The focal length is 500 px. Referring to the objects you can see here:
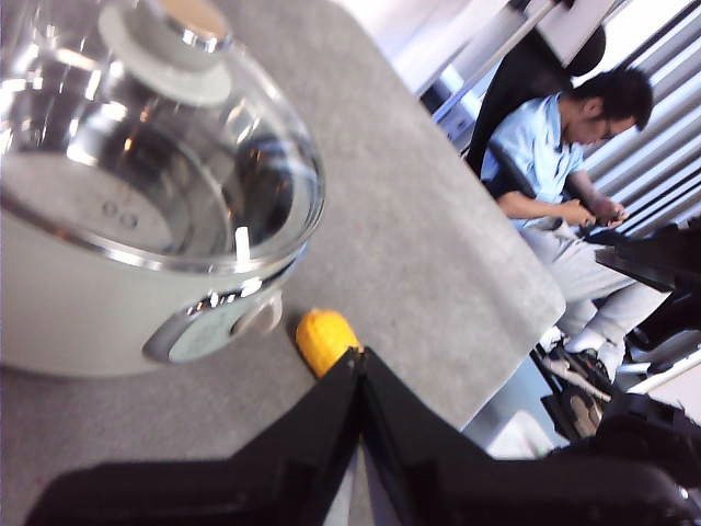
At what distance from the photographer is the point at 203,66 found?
0.251 metres

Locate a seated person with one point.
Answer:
(548, 164)

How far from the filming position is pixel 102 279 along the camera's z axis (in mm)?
217

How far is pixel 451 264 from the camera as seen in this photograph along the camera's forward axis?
0.709 meters

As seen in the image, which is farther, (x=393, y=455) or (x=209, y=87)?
(x=209, y=87)

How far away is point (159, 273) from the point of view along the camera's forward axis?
22.1cm

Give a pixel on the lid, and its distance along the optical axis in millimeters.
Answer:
[165,164], 395 millimeters

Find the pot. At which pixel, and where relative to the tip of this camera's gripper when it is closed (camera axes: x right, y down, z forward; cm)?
(77, 318), offset (-13.2, -0.1, 10.1)

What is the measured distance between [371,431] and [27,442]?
0.255 meters

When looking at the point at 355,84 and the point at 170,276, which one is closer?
the point at 170,276

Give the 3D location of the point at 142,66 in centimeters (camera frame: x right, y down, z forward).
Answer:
(-10.3, -9.5, 24.0)

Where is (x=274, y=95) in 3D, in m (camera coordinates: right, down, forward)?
(-0.062, -0.124, 0.369)

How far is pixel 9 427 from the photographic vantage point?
267 millimetres

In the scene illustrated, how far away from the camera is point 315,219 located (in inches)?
12.43

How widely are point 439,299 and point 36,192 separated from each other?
444 mm

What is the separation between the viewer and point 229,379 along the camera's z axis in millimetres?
372

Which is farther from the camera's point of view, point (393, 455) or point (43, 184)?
point (43, 184)

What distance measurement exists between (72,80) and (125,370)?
0.208 meters

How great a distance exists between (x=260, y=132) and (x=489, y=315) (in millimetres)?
449

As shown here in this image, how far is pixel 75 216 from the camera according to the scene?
35.1 cm
